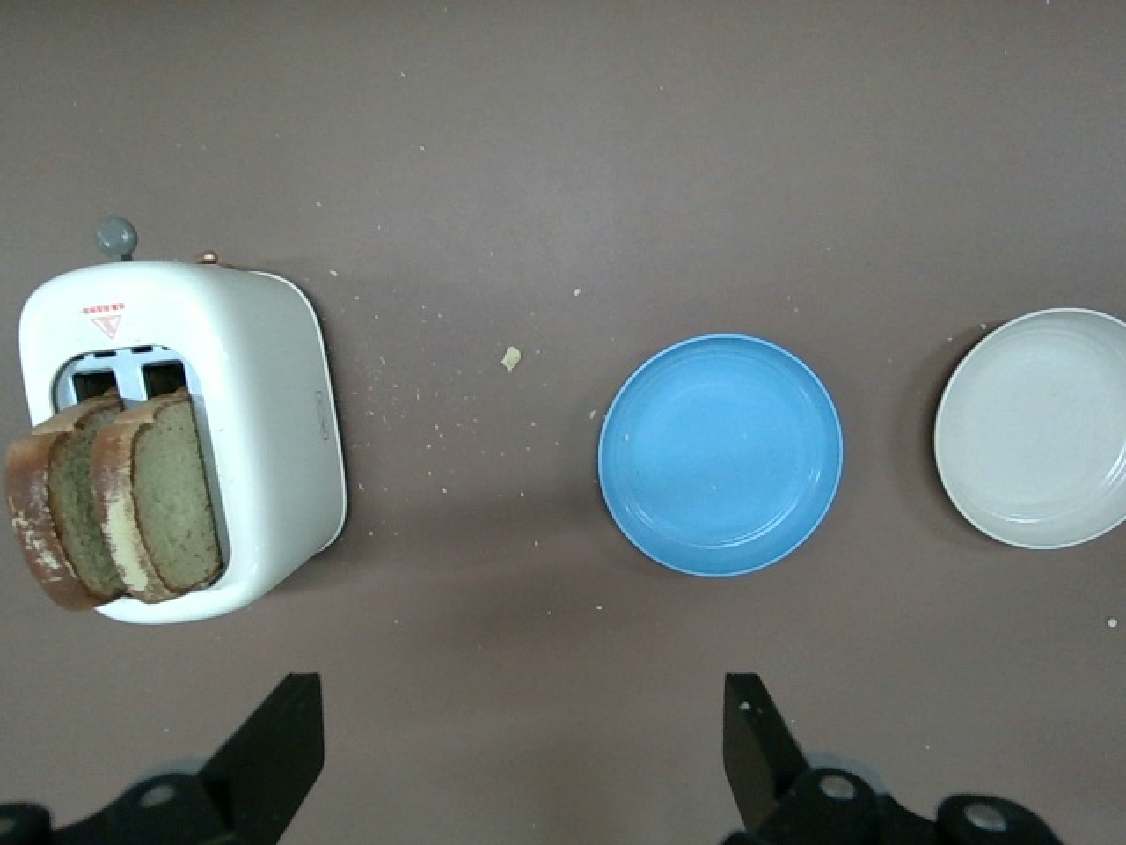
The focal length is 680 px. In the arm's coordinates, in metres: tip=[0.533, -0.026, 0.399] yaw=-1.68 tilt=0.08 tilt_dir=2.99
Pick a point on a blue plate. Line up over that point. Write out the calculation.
Blue plate: pixel (722, 448)
Spot straight below the gripper: (557, 424)
Error right in the picture ≈ 0.136 m
Error up in the picture ≈ -0.020 m
Picture right, in the arm's axes = (cos(yaw), sin(yaw)) = (cos(-1.68), sin(-1.68)) = (-0.109, -0.994)
Picture up, in the arm's axes = (-sin(yaw), cos(yaw)) = (0.994, -0.109)
Move = error right · picture right + error up · picture up = 0.136 · (-0.109, -0.994) + (-0.020) · (0.994, -0.109) = (-0.035, -0.133) m
New position = tip + move = (0.533, -0.026) + (-0.035, -0.133) = (0.498, -0.159) m
Length of the move = √((-0.035)² + (-0.133)²) = 0.138 m
Lined up already (within 0.02 m)? 0.138 ≥ 0.02, so no
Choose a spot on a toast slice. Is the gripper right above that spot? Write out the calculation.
Toast slice: pixel (57, 527)
Spot straight below the gripper: (557, 424)
Error right in the picture ≈ -0.248 m
Error up in the picture ≈ -0.011 m
Picture right, in the arm's axes = (cos(yaw), sin(yaw)) = (cos(-1.68), sin(-1.68)) = (-0.109, -0.994)
Picture up, in the arm's axes = (-sin(yaw), cos(yaw)) = (0.994, -0.109)
Move = error right · picture right + error up · picture up = -0.248 · (-0.109, -0.994) + (-0.011) · (0.994, -0.109) = (0.016, 0.248) m
New position = tip + move = (0.533, -0.026) + (0.016, 0.248) = (0.549, 0.222) m
Length of the move = √(0.016² + 0.248²) = 0.249 m
Lined up (within 0.02 m)? 0.249 ≥ 0.02, so no
